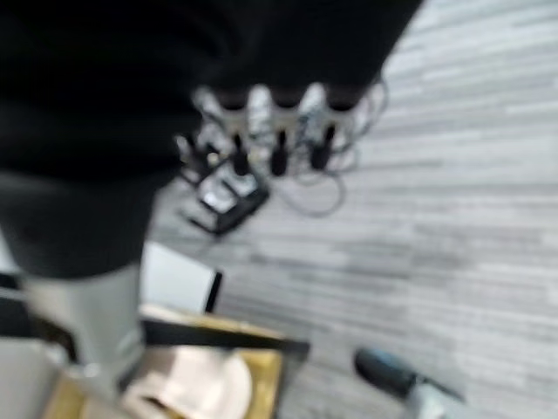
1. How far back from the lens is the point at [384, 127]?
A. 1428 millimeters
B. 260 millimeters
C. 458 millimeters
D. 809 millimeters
D.
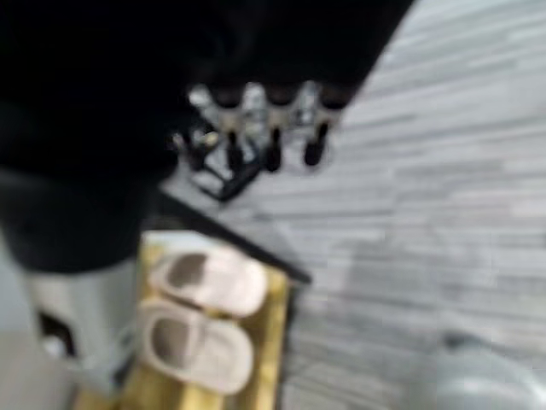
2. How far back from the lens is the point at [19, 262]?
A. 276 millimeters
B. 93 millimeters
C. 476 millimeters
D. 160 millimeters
B.
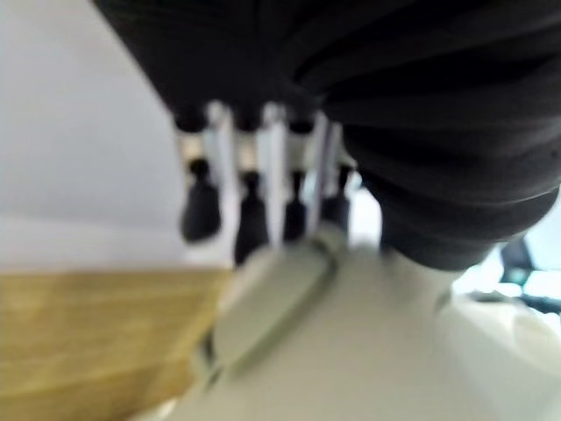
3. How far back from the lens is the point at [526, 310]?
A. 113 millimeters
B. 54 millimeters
A.
